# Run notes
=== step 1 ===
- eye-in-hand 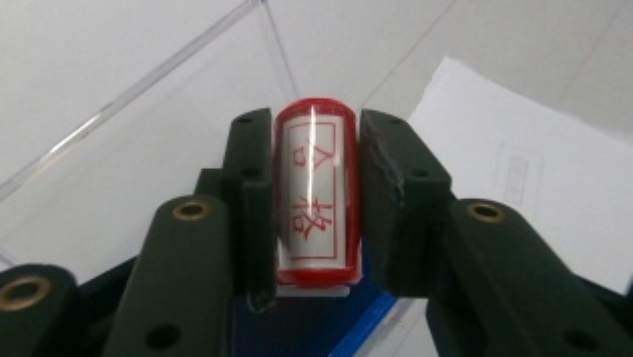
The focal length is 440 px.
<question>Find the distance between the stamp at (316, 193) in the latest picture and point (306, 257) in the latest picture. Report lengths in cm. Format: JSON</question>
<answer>{"answer_cm": 1.5}</answer>
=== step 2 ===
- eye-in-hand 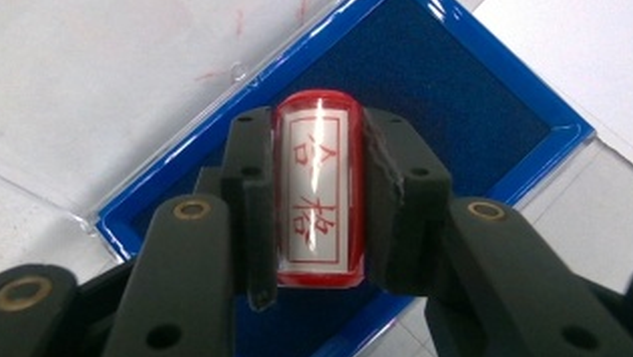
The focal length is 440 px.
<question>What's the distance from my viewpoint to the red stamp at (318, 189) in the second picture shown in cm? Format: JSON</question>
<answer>{"answer_cm": 10.4}</answer>
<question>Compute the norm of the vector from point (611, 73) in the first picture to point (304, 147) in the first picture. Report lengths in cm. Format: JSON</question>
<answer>{"answer_cm": 26.6}</answer>
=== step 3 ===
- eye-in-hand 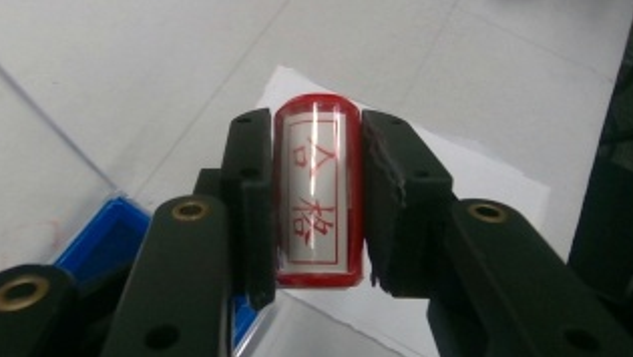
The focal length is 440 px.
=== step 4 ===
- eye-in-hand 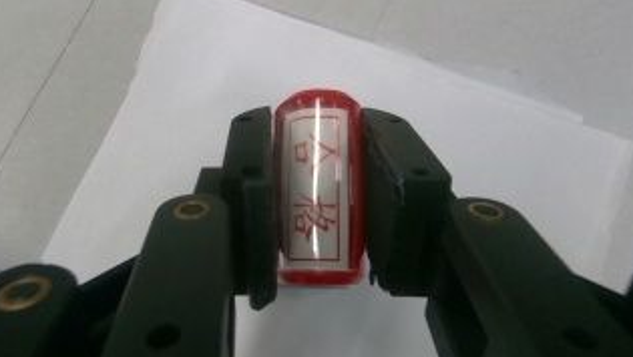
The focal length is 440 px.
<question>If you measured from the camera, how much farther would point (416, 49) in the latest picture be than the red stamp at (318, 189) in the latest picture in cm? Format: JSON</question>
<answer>{"answer_cm": 4.6}</answer>
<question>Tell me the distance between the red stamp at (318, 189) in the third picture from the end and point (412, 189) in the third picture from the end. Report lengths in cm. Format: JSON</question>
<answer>{"answer_cm": 2.8}</answer>
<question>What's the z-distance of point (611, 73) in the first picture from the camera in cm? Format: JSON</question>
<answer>{"answer_cm": 28.7}</answer>
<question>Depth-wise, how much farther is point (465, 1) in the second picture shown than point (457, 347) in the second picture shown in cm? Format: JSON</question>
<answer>{"answer_cm": 8.5}</answer>
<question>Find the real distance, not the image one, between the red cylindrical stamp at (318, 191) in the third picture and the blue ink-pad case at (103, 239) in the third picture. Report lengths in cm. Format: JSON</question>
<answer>{"answer_cm": 12.1}</answer>
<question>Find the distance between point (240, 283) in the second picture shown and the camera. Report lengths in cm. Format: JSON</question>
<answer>{"answer_cm": 8.9}</answer>
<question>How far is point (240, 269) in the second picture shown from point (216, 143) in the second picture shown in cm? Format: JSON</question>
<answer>{"answer_cm": 5.8}</answer>
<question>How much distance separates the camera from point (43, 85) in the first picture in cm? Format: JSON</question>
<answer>{"answer_cm": 26.4}</answer>
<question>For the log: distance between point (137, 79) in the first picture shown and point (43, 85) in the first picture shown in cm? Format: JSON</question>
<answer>{"answer_cm": 6.0}</answer>
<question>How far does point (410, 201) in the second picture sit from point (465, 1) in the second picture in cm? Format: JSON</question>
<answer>{"answer_cm": 10.9}</answer>
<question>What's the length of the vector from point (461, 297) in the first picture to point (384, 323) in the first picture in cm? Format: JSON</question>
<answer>{"answer_cm": 14.1}</answer>
